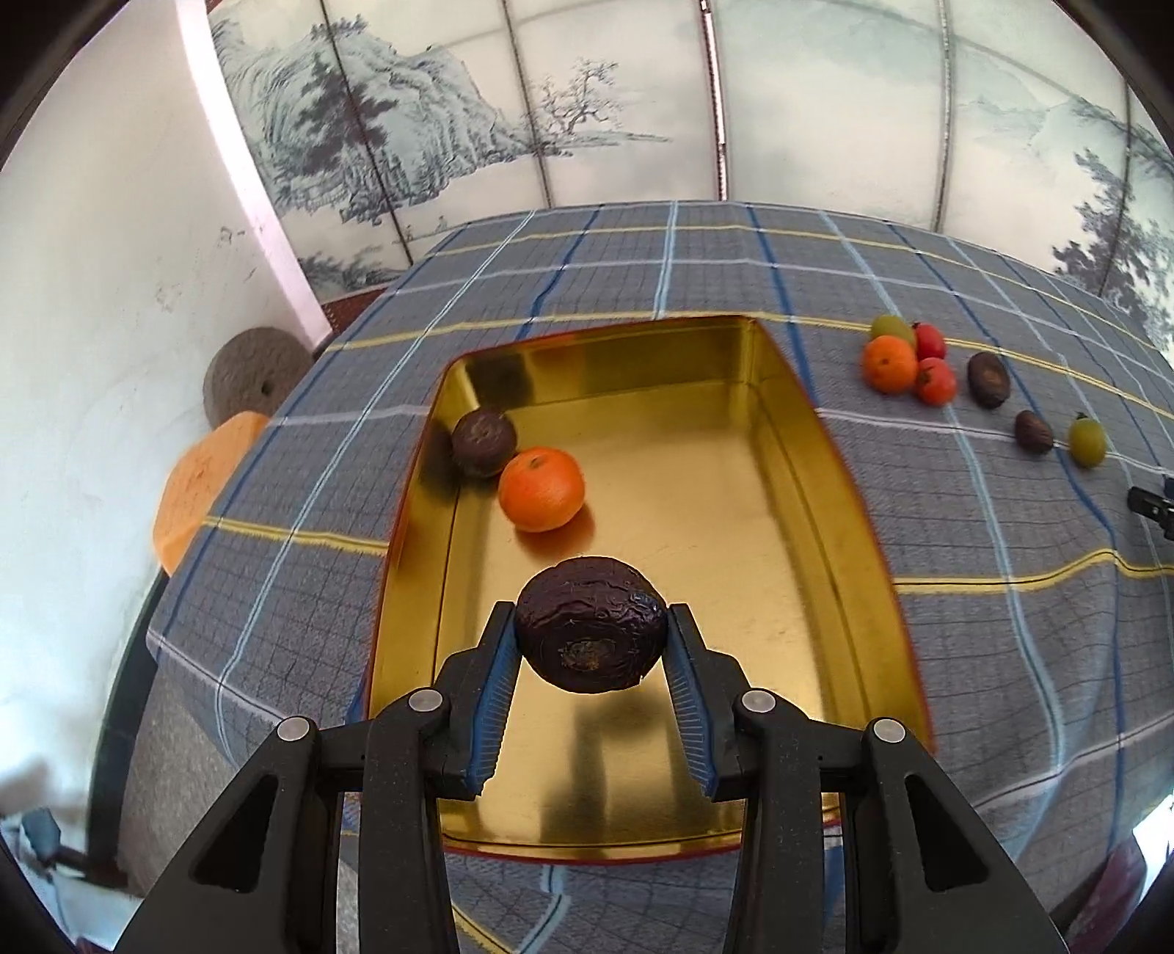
1. If I'm looking through this camera, how far away is the dark brown fruit located at column 588, row 624 (cm)?
10.3
2. Could you tell me whether the dark brown fruit located at column 588, row 624 would fit into a gap 1.9 cm wide? Write 1 for yes and 0 for no.
0
